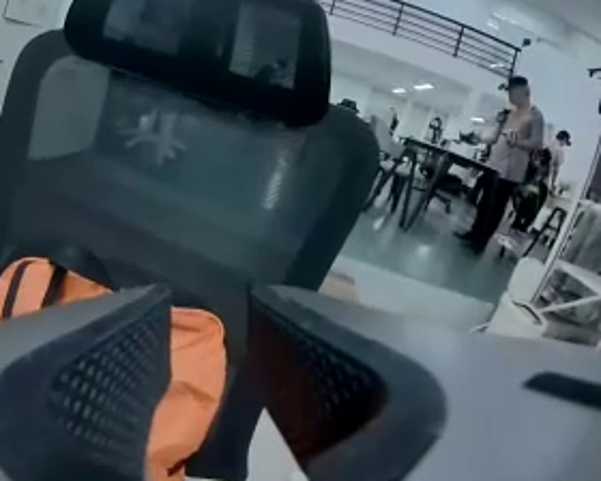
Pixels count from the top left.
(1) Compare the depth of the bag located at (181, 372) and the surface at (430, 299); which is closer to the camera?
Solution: bag located at (181, 372)
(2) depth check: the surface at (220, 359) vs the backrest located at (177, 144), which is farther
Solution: backrest located at (177, 144)
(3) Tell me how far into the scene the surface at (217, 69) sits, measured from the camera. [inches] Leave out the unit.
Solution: 13.5
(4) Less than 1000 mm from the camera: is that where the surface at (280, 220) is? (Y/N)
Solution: Y
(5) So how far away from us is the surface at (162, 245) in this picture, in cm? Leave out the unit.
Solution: 38.7
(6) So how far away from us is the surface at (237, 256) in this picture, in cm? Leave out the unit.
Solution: 41.1
